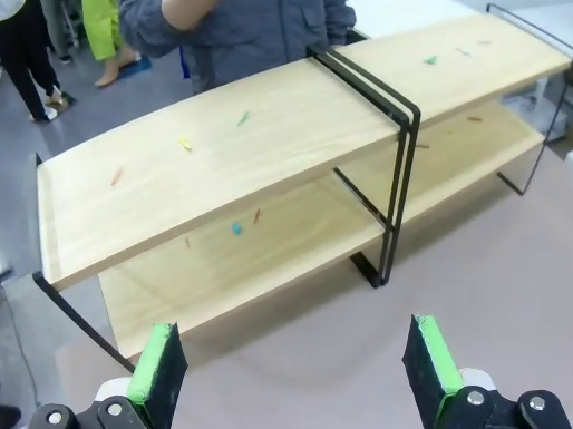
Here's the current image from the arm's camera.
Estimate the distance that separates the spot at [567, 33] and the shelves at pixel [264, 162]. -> About 197.0 cm
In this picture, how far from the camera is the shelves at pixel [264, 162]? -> About 40.4 cm
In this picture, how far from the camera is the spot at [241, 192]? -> About 38.0 cm
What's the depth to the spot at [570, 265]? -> About 66.1 cm
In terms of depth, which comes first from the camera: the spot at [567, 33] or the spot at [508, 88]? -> The spot at [508, 88]
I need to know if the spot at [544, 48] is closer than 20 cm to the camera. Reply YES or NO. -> NO
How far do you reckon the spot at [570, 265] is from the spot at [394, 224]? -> About 43.5 cm
